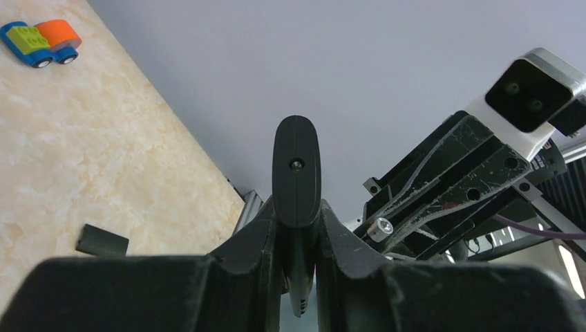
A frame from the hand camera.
The range from the camera to the point at (501,25) is 0.64m.
Taking depth into account, the point at (117,116) and the point at (489,91) are 0.58m apart.
Looking at the point at (117,116) and the point at (423,200), the one further back is the point at (117,116).
Between the point at (248,184) and the point at (482,161), the one that lies farther from the camera is the point at (248,184).
Straight-line distance, the point at (248,184) to the point at (381,163): 0.38m.
The image puts the point at (381,163) at a depth of 0.80m.
The vector from the point at (423,200) to the point at (501,25) has a length of 0.67m.
